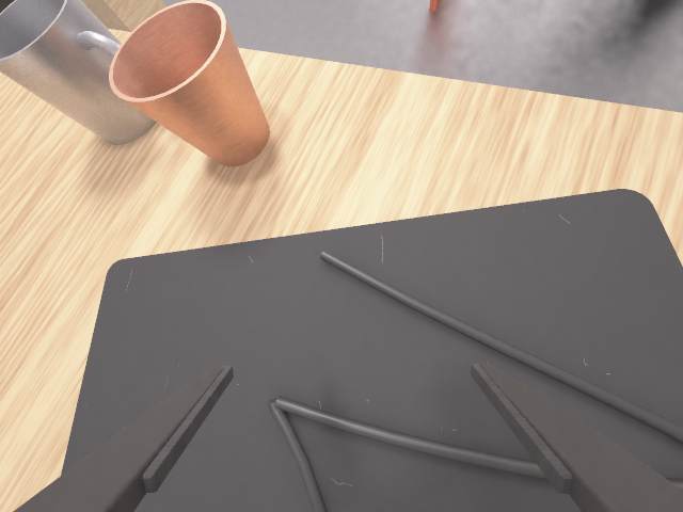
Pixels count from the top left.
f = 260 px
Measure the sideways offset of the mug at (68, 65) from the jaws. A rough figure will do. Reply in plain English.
Best guess: 0.22 m to the left.
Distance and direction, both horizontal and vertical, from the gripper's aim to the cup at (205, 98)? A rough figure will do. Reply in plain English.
Roughly 0.09 m to the left and 0.12 m up.
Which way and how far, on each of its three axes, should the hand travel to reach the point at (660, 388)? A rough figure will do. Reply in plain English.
0.16 m to the right, 0.04 m down and 0.04 m forward in the gripper frame.
